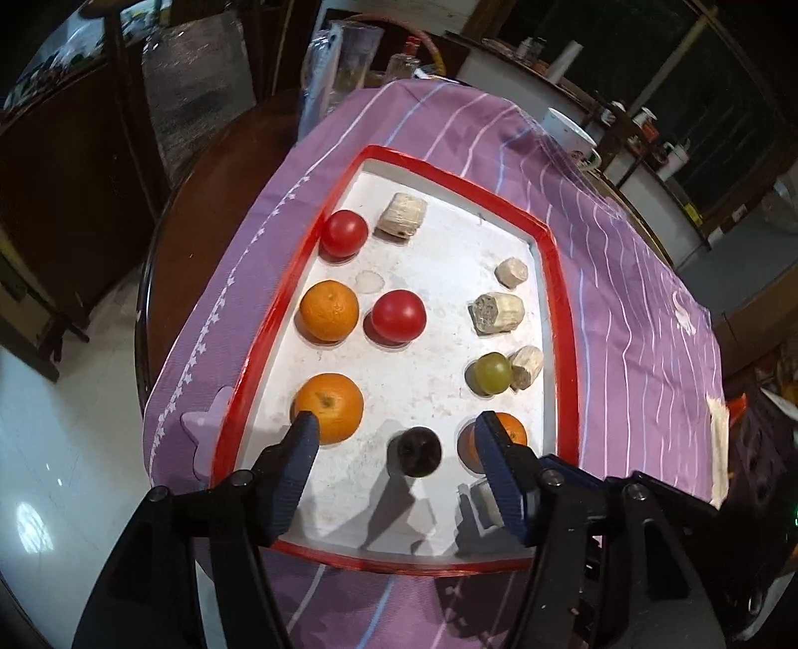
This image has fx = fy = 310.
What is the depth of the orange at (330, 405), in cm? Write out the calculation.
Real size ≈ 3.3 cm
Edge pixels: (308, 380), (354, 431)
Size in pixels = sqrt((354 - 308)^2 + (431 - 380)^2) = 69 px
Depth = focal length * real size / size in pixels = 310 * 3.3 / 69 = 14.8 cm
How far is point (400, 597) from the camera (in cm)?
12.7
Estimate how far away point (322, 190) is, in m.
0.228
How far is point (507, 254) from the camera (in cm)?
27.2
